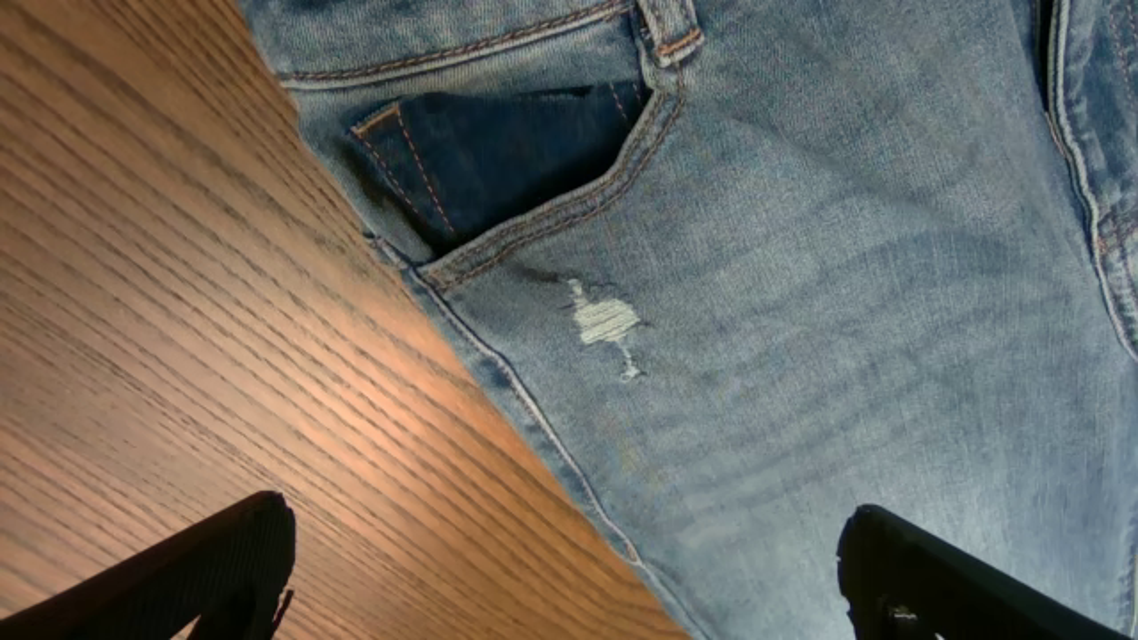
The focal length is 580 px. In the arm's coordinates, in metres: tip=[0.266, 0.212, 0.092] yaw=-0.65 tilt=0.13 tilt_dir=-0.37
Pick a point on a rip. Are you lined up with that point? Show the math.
Rip: pixel (607, 319)
Where the gripper would land: (528, 295)
Gap right in the picture ≈ 0.026 m
Gap up in the picture ≈ -0.009 m
Picture right, in the arm's axes = (cos(yaw), sin(yaw)) = (cos(-0.65), sin(-0.65)) = (0.796, -0.605)
Picture up, in the arm's axes = (-sin(yaw), cos(yaw)) = (0.605, 0.796)
Move = gap right × picture right + gap up × picture up = 0.026 × (0.796, -0.605) + (-0.009) × (0.605, 0.796) = (0.015, -0.023) m
Target = tip + move = (0.266, 0.212) + (0.015, -0.023) = (0.281, 0.189) m
Distance to move = √(0.015² + (-0.023)²) = 0.027 m
Lined up (within 0.02 m)? 0.027 ≥ 0.02, so no
